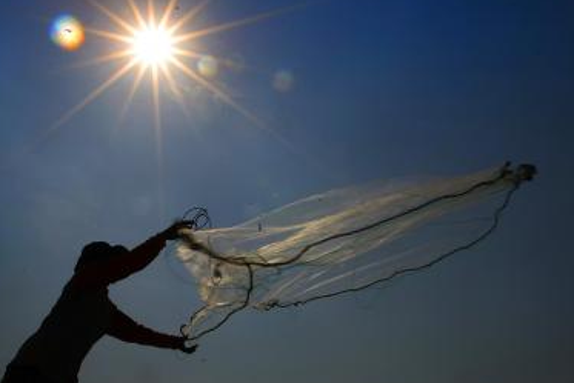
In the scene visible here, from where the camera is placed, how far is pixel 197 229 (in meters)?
6.73

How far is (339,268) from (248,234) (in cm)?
124

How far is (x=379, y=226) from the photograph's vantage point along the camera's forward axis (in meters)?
6.63

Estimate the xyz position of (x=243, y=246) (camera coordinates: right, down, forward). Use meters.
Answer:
(-0.54, 0.70, 6.77)

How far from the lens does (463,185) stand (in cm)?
653

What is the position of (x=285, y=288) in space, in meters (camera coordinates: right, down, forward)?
(-0.02, 1.23, 6.84)

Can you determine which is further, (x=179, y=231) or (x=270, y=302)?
(x=270, y=302)

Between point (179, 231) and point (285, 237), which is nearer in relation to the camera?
point (179, 231)

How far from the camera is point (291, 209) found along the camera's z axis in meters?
7.22

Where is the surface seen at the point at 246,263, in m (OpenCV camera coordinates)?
(-0.48, 0.88, 6.54)

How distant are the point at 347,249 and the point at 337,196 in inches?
33.8

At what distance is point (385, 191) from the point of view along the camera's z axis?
7046 mm

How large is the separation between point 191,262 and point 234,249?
1.84ft

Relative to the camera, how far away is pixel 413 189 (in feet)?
22.4

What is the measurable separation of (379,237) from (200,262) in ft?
7.28

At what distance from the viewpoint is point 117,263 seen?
4.41 meters

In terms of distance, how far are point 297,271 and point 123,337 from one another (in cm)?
236

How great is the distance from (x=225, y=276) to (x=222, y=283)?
0.11m

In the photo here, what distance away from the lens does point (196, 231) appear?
21.9 ft

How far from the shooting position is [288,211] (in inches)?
284
